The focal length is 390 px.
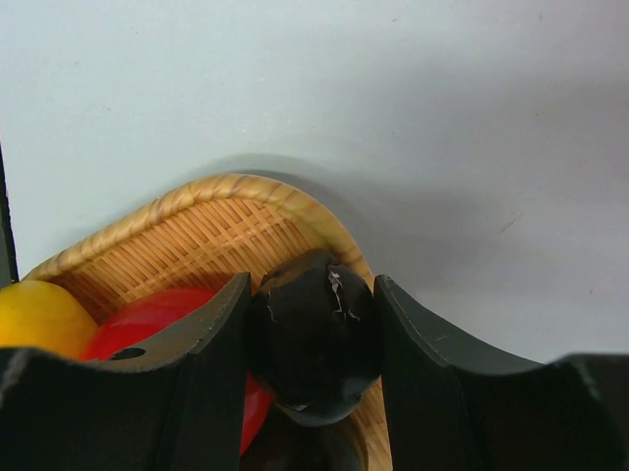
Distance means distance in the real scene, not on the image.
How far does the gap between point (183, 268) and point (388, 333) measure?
0.116 metres

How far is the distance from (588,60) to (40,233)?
277 mm

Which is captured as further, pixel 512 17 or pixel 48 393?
pixel 512 17

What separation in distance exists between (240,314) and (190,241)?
80mm

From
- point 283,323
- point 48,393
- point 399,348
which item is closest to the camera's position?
point 48,393

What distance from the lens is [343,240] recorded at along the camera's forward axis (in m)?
0.169

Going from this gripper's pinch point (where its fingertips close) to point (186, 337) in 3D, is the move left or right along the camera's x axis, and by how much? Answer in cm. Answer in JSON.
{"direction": "left", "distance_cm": 2.9}

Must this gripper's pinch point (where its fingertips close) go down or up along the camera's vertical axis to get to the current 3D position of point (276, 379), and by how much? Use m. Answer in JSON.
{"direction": "down", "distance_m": 0.031}

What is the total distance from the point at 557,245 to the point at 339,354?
0.126 metres

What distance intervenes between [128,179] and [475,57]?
0.172 m

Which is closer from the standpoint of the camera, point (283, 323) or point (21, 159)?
point (283, 323)

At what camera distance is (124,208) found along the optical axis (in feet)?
0.645

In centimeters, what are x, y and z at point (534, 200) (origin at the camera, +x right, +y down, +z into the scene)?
(10.0, -1.8, 17.8)

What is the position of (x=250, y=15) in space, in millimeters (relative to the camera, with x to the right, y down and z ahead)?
(-30, -98, 167)

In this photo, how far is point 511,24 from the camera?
159 millimetres

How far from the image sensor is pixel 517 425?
4.6cm

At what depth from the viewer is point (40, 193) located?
0.198m

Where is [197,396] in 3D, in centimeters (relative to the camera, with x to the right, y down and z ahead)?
(-2.3, 3.0, 7.2)

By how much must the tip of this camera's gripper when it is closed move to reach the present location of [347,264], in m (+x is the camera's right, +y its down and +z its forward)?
(0.014, -0.005, 0.020)

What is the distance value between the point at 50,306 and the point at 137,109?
100 millimetres

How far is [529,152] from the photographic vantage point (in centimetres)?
17.2

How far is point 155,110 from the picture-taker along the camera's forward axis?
18.2 cm

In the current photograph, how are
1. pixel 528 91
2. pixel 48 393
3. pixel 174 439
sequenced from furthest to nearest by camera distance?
pixel 528 91, pixel 174 439, pixel 48 393

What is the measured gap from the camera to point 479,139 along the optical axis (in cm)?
17.3

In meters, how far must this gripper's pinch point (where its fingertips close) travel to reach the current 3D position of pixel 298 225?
0.032

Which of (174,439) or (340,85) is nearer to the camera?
(174,439)

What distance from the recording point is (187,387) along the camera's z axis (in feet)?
0.220
